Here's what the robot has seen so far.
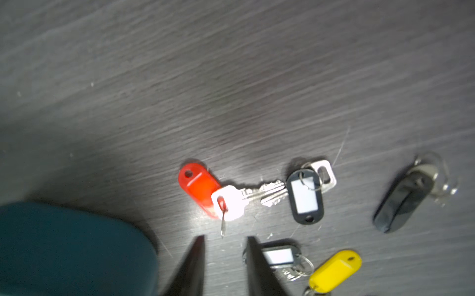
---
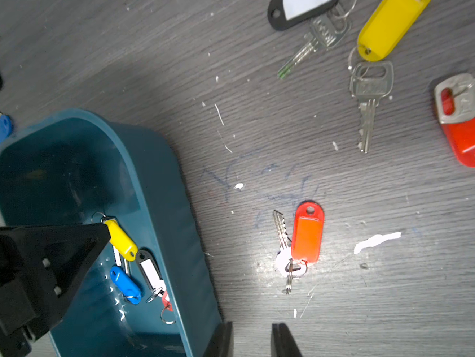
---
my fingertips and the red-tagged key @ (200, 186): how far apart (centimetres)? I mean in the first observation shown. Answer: 4 centimetres
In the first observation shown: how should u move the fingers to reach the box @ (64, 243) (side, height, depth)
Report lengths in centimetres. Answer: Left: 11 centimetres, down: 1 centimetre, forward: 1 centimetre
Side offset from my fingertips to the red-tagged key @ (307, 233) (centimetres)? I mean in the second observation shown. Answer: Right: 4 centimetres
